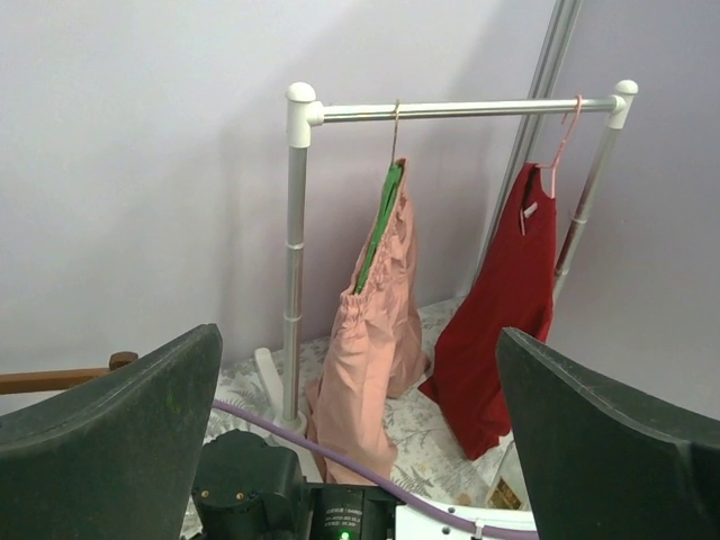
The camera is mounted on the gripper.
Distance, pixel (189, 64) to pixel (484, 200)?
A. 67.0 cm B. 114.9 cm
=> A
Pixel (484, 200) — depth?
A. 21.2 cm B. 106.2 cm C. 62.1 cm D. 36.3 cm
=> B
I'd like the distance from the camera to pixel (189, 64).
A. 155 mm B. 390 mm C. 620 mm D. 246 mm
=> C
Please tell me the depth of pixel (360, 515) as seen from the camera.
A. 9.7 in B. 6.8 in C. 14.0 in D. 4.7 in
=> C
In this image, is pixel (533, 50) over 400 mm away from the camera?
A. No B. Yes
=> B
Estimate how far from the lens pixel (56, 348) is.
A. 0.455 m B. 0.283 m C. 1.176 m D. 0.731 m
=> D
